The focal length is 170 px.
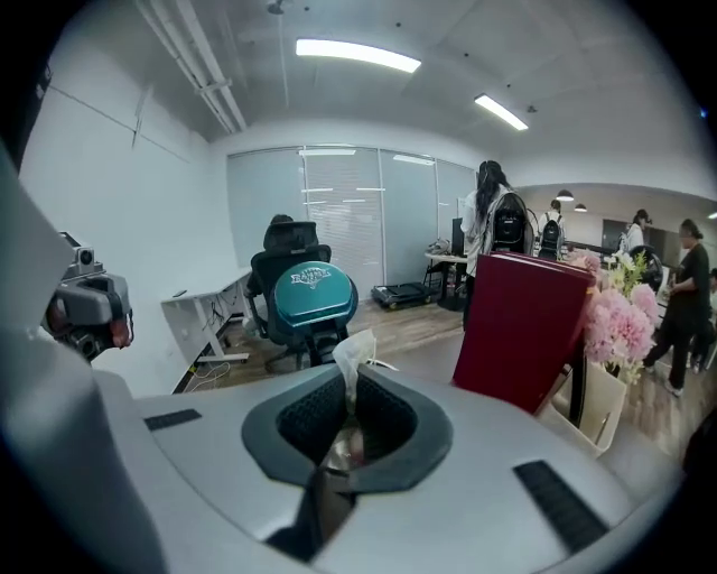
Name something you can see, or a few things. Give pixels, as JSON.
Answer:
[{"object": "tea bag", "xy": [350, 357]}]

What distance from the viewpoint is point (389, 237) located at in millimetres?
2582

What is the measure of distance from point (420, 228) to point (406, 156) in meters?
1.219

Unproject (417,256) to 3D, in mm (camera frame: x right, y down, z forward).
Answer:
(1053, -449, 2785)

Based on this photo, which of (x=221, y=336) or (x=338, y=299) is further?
(x=221, y=336)

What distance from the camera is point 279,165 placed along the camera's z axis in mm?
1927

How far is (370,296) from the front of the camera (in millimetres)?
2734

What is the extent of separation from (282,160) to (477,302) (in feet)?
8.742

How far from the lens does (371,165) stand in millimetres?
2240

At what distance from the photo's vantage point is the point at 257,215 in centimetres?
202.4

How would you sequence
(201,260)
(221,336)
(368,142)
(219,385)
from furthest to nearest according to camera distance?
1. (368,142)
2. (221,336)
3. (201,260)
4. (219,385)

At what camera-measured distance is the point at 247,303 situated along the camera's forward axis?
2.147m

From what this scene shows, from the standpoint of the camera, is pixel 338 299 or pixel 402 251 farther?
pixel 402 251

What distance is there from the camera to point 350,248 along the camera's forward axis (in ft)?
8.119

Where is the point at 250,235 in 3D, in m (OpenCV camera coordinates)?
(-1.438, -0.634, 2.060)

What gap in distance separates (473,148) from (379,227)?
2.894 m

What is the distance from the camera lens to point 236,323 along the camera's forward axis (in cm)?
208.8

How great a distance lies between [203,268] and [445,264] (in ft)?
10.389
